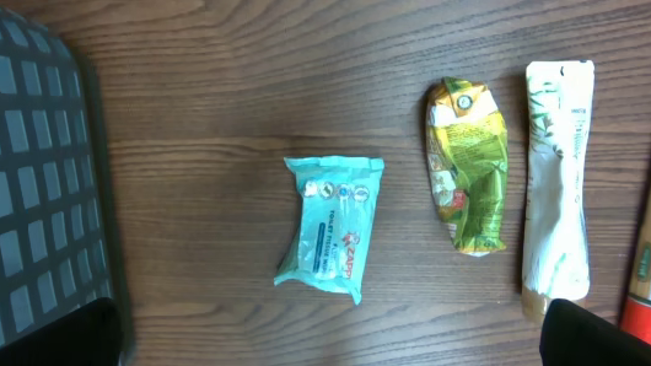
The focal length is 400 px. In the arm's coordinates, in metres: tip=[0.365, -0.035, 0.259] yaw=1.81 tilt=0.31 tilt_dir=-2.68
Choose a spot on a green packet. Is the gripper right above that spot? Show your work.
Green packet: pixel (466, 125)
Where the gripper would land: (343, 176)
Offset right in the image ≈ 0.089 m
Offset up in the image ≈ 0.045 m
Image right, in the arm's axes = (cos(yaw), sin(yaw)) = (cos(1.81), sin(1.81)) = (-0.237, 0.972)
Image up, in the arm's axes = (-sin(yaw), cos(yaw)) = (-0.972, -0.237)
Move = offset right × image right + offset up × image up = 0.089 × (-0.237, 0.972) + 0.045 × (-0.972, -0.237) = (-0.065, 0.076) m
Target = tip + move = (0.365, -0.035) + (-0.065, 0.076) = (0.300, 0.041) m
Distance to move = √((-0.065)² + 0.076²) = 0.100 m
Lined up (within 0.02 m)? 0.100 ≥ 0.02, so no
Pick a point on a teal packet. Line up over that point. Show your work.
Teal packet: pixel (338, 179)
Where the gripper would land: (343, 176)
Offset right in the image ≈ -0.005 m
Offset up in the image ≈ -0.003 m
Image right, in the arm's axes = (cos(yaw), sin(yaw)) = (cos(1.81), sin(1.81)) = (-0.237, 0.972)
Image up, in the arm's axes = (-sin(yaw), cos(yaw)) = (-0.972, -0.237)
Move = offset right × image right + offset up × image up = -0.005 × (-0.237, 0.972) + (-0.003) × (-0.972, -0.237) = (0.004, -0.004) m
Target = tip + move = (0.365, -0.035) + (0.004, -0.004) = (0.369, -0.039) m
Distance to move = √(0.004² + (-0.004)²) = 0.006 m
Lined up already (within 0.02 m)? 0.006 < 0.02, so yes
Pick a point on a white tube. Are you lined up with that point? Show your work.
White tube: pixel (557, 276)
Where the gripper would land: (343, 176)
Offset right in the image ≈ 0.169 m
Offset up in the image ≈ -0.071 m
Image right, in the arm's axes = (cos(yaw), sin(yaw)) = (cos(1.81), sin(1.81)) = (-0.237, 0.972)
Image up, in the arm's axes = (-sin(yaw), cos(yaw)) = (-0.972, -0.237)
Move = offset right × image right + offset up × image up = 0.169 × (-0.237, 0.972) + (-0.071) × (-0.972, -0.237) = (0.029, 0.181) m
Target = tip + move = (0.365, -0.035) + (0.029, 0.181) = (0.394, 0.146) m
Distance to move = √(0.029² + 0.181²) = 0.183 m
Lined up (within 0.02 m)? 0.183 ≥ 0.02, so no
